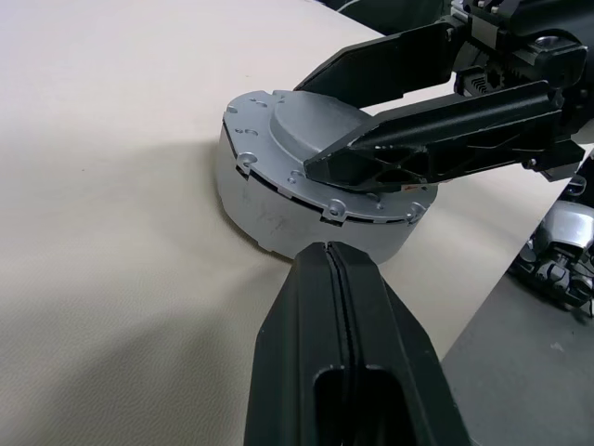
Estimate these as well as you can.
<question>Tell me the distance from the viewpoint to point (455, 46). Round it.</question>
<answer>About 15 cm from the camera.</answer>
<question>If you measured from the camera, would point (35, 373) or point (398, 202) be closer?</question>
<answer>Should be point (35, 373).</answer>
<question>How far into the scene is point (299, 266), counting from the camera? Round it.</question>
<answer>About 8 cm from the camera.</answer>
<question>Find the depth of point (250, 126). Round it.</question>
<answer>About 14 cm.</answer>
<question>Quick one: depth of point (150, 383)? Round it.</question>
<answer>Roughly 9 cm.</answer>
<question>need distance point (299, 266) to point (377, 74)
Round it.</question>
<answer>They're about 11 cm apart.</answer>
